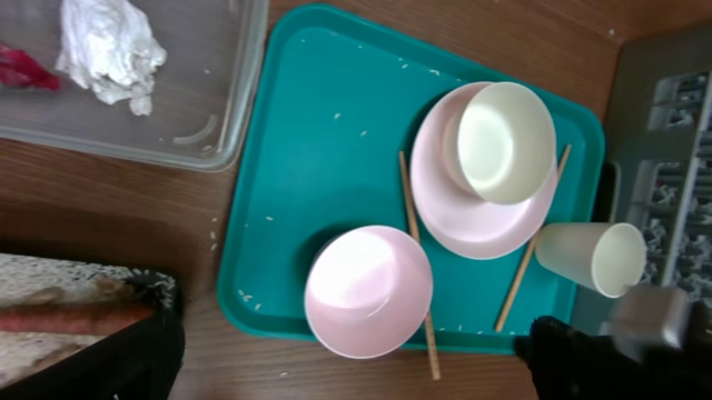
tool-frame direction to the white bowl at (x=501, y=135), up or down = down
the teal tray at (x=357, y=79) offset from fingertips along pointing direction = 29.4 cm
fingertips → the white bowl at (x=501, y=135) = 35.5 cm
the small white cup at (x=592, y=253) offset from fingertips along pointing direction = 22.5 cm
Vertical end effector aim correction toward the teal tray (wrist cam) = up
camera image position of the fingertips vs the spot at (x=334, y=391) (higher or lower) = higher
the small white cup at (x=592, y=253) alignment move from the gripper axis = 23.3 cm to the right, 13.1 cm down
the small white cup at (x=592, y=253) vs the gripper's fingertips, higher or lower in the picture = higher
